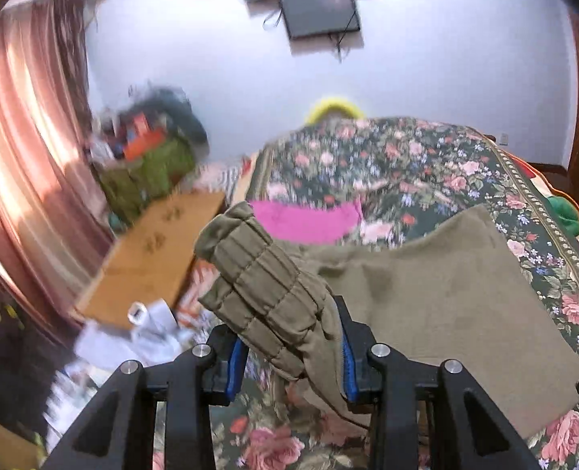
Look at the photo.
point (125, 185) or the ribbed elastic waistband at (257, 280) farther away	Point (125, 185)
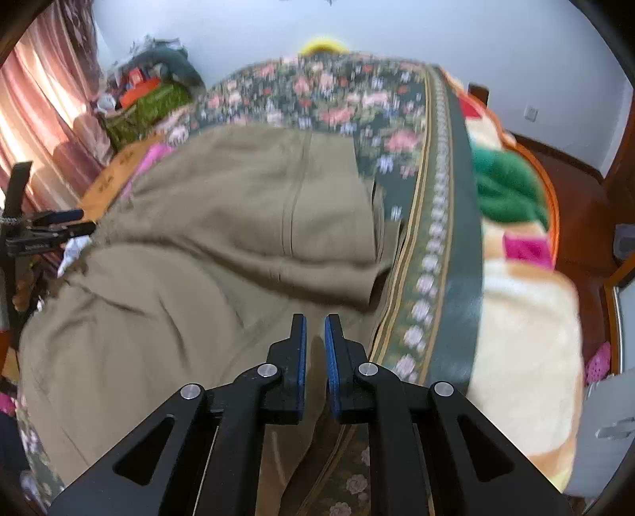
point (298, 288) or point (392, 357) farther away	Point (298, 288)
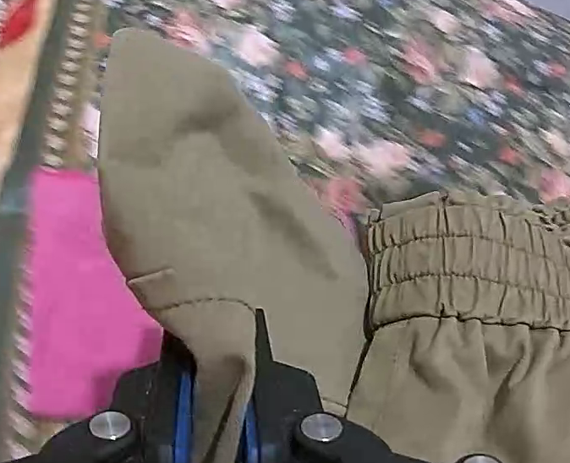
point (353, 101) or point (250, 413) farther away	Point (353, 101)
